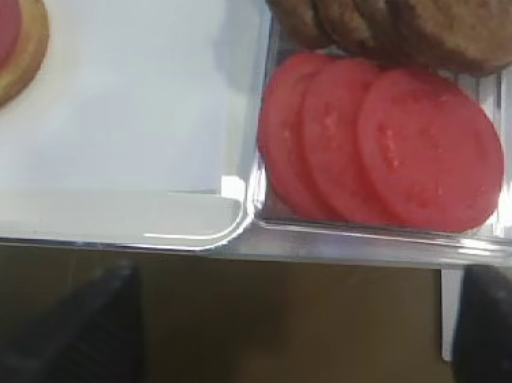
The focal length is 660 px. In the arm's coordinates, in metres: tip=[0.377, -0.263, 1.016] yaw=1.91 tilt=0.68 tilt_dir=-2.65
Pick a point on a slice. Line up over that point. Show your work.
Slice: at (429, 146)
Where the gripper would land: (368, 372)
Gap right in the picture: about 0.041 m
Gap up in the picture: about 0.092 m
Picture right, in the arm's axes = (cos(yaw), sin(yaw)) = (cos(1.91), sin(1.91)) = (-0.333, 0.943)
Picture up, in the arm's axes = (-sin(yaw), cos(yaw)) = (-0.943, -0.333)
Move = gap right * picture right + gap up * picture up = 0.041 * (-0.333, 0.943) + 0.092 * (-0.943, -0.333) = (-0.100, 0.008) m
Goal = tip + move = (0.377, -0.263) + (-0.100, 0.008) = (0.277, -0.255) m
Distance to move = sqrt((-0.100)^2 + 0.008^2) = 0.100 m
Lined up already (within 0.02 m)? 0.100 >= 0.02, so no
